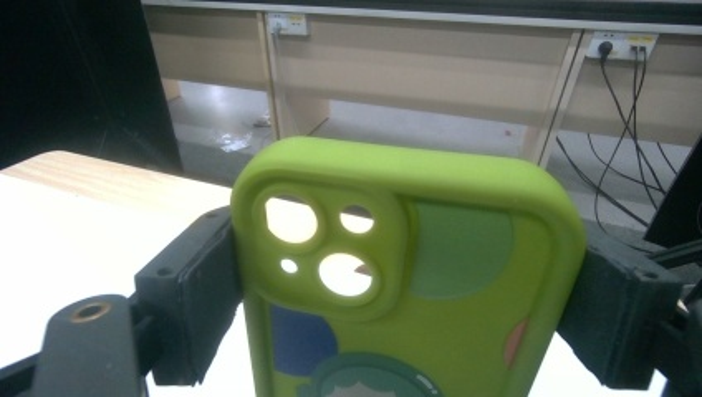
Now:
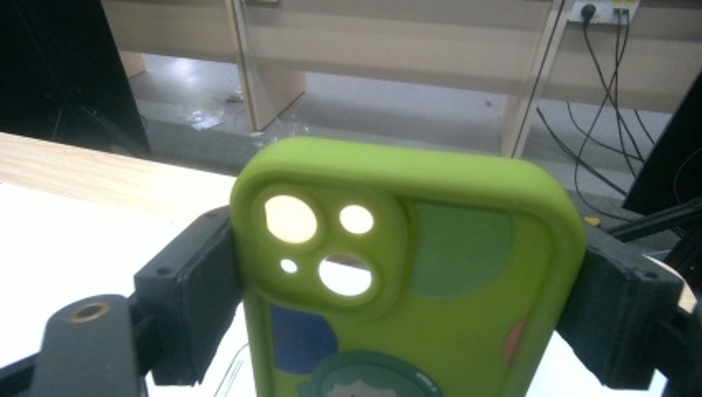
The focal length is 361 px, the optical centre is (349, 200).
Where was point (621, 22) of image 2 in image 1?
[638, 58]
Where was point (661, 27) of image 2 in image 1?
[678, 63]
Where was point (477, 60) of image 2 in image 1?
[496, 92]
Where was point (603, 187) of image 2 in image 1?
[625, 218]
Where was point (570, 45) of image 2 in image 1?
[588, 79]
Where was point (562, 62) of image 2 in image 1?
[580, 95]
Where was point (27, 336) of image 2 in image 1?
hidden
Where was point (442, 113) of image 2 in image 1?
[462, 141]
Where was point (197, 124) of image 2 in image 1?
[226, 147]
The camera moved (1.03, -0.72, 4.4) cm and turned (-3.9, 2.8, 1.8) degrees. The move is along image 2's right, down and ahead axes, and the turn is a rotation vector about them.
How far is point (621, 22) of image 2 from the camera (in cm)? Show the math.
In image 1: (638, 58)
Lens distortion: small
With the camera's turn undone = (638, 58) rotated by (3.9, -2.8, -1.8) degrees = (613, 26)
Disparity in x = 613 - 621 = -8 px, too small to triangulate
Depth by eye ≈ 109.3 cm
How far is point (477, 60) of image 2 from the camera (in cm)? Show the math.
In image 1: (496, 92)
Lens distortion: small
With the camera's turn undone = (496, 92) rotated by (3.9, -2.8, -1.8) degrees = (475, 63)
Disparity in y = 63 - 60 = 3 px, too small to triangulate
Depth by eye ≈ 135.4 cm
